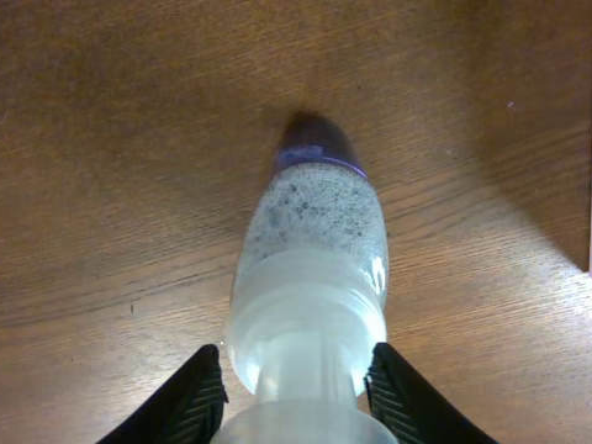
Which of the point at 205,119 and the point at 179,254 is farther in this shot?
the point at 179,254

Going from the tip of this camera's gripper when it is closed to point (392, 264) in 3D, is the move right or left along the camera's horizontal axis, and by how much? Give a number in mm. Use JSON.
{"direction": "right", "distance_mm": 56}

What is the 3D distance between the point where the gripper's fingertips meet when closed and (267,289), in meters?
0.021

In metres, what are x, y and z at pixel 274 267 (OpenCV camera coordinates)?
(-0.006, 0.013, 0.112)

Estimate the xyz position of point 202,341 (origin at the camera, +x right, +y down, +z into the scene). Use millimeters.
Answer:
(-59, 76, 256)

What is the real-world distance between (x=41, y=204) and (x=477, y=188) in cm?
24.1

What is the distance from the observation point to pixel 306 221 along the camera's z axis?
123mm

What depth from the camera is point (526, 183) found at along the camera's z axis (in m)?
0.210

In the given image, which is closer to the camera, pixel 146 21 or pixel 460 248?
pixel 146 21

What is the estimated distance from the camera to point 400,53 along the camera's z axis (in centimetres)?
18.9

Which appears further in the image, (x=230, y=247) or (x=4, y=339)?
(x=4, y=339)

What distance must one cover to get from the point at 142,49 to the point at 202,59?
0.097 feet

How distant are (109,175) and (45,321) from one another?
11.3 centimetres

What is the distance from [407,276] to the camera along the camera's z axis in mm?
233

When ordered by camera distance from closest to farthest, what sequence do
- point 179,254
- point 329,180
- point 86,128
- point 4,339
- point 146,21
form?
point 329,180 → point 146,21 → point 86,128 → point 179,254 → point 4,339

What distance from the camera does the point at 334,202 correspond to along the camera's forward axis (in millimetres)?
128

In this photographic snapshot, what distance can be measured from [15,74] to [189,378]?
20.1cm

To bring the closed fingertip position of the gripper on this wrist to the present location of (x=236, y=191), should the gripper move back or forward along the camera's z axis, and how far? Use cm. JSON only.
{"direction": "forward", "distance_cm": 12.3}

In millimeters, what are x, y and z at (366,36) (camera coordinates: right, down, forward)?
(33, -87, 187)

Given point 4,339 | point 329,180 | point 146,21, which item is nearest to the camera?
point 329,180

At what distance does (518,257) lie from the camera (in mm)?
226

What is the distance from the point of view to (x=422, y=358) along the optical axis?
255mm

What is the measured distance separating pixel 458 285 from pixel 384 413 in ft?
0.564

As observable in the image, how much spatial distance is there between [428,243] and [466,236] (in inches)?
0.84

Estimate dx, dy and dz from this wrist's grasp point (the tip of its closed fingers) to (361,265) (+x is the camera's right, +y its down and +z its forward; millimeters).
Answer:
(20, -21, 25)

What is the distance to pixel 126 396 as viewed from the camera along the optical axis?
27.6cm

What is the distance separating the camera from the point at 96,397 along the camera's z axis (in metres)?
0.277
